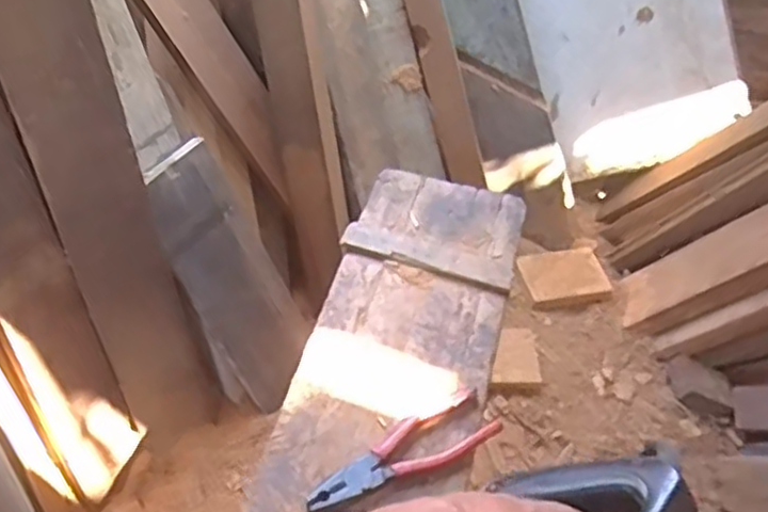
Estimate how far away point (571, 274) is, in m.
1.42
